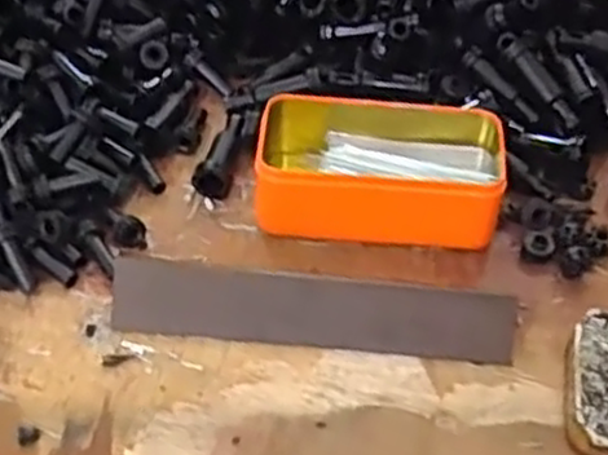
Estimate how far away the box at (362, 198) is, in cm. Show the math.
Endpoints: (253, 163), (507, 181)
Physical span ≈ 15.4 cm
Span in the image = √((507 - 253)² + (181 - 163)²) = 255 px
Focal length ≈ 920 px
Distance = focal length · physical span / span in the image = 920 · 15.4 / 255 = 55.6 cm
